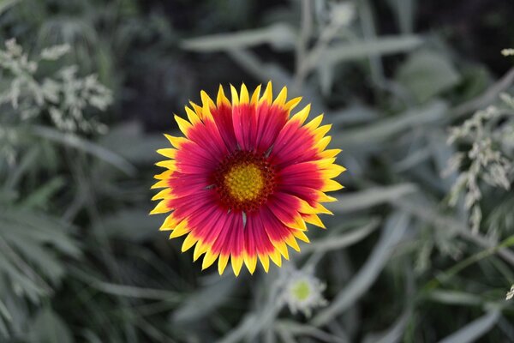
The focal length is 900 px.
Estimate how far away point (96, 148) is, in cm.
42.1
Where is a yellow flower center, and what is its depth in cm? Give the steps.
Location: (244, 181)
Endpoints: (218, 194), (273, 166)
Apparent size = sqrt((273 - 218)^2 + (194 - 166)^2) = 62 px
True size: about 2.2 cm
Distance from the camera = focal length * true size / apparent size = 900 * 2.2 / 62 = 31.9 cm
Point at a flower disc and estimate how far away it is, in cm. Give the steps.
Location: (245, 178)
Endpoints: (182, 249), (308, 106)
Apparent size = sqrt((308 - 182)^2 + (249 - 106)^2) = 191 px
True size: about 6.4 cm
Distance from the camera = focal length * true size / apparent size = 900 * 6.4 / 191 = 30.2 cm
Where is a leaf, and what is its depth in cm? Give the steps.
Location: (391, 125)
Endpoints: (333, 144), (447, 107)
Apparent size = sqrt((447 - 333)^2 + (144 - 107)^2) = 120 px
True size: about 5.3 cm
Distance from the camera = focal length * true size / apparent size = 900 * 5.3 / 120 = 39.8 cm
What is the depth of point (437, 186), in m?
0.43
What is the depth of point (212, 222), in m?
0.31
